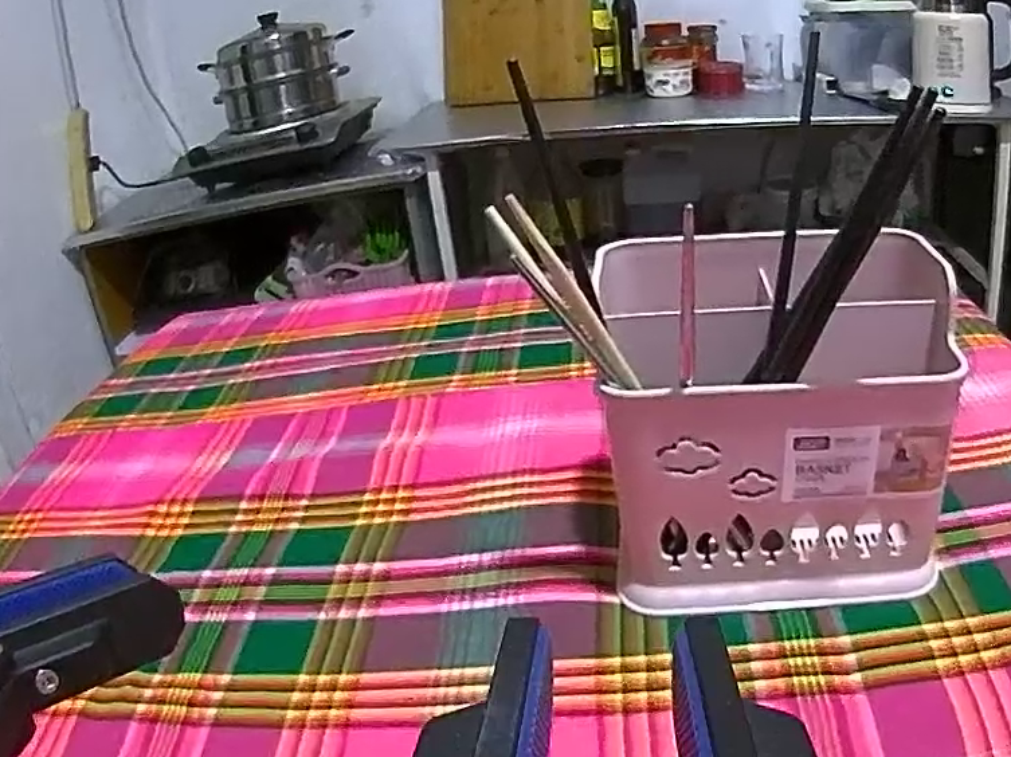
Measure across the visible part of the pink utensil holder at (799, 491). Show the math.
Physical span ≈ 13.9 cm
Opposite edges: (608, 429), (956, 411)
Span in pixels = √((956 - 608)² + (429 - 411)²) = 348 px
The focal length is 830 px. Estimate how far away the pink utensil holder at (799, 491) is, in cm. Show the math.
Distance = focal length · physical span / span in pixels = 830 · 13.9 / 348 = 33.2 cm
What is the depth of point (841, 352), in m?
0.346
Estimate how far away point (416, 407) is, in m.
0.545
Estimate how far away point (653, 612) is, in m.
0.363
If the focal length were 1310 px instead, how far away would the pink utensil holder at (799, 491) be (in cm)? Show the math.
Distance = focal length · physical span / span in pixels = 1310 · 13.9 / 348 = 52.3 cm
